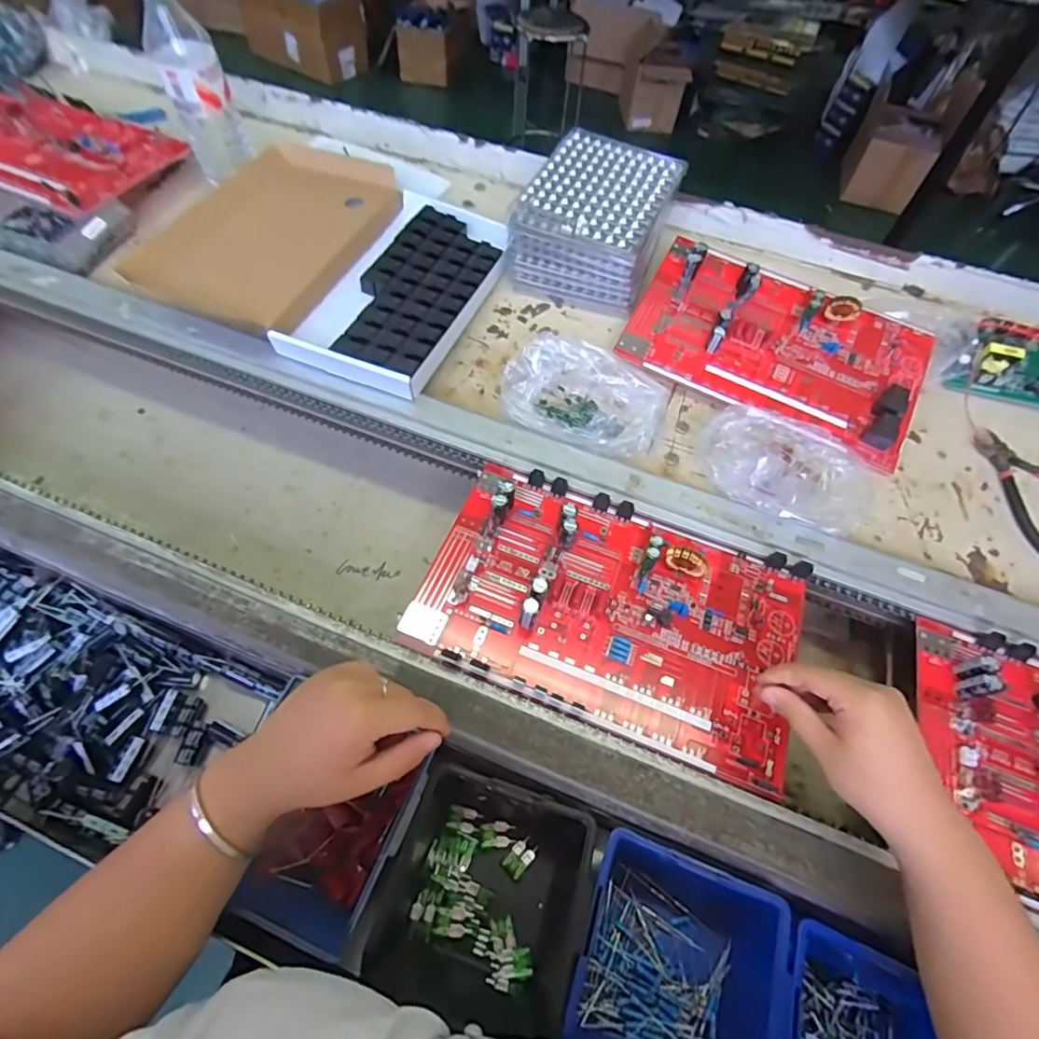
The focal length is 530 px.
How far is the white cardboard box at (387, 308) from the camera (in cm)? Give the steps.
Edges: (453, 205), (334, 375)
Physical size ~ 24.4 cm
Apparent size = sqrt((453 - 334)**2 + (375 - 205)**2) = 208 px
Depth = focal length * physical size / apparent size = 530 * 24.4 / 208 = 62.2 cm
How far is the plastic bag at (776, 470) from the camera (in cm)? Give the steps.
Edges: (699, 437), (872, 504)
Physical size ~ 18.2 cm
Apparent size = sqrt((872 - 699)**2 + (504 - 437)**2) = 186 px
Depth = focal length * physical size / apparent size = 530 * 18.2 / 186 = 51.9 cm
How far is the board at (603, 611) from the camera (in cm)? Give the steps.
Edges: (410, 600), (786, 762)
Physical size ~ 34.9 cm
Apparent size = sqrt((786 - 410)**2 + (762 - 600)**2) = 409 px
Depth = focal length * physical size / apparent size = 530 * 34.9 / 409 = 45.2 cm
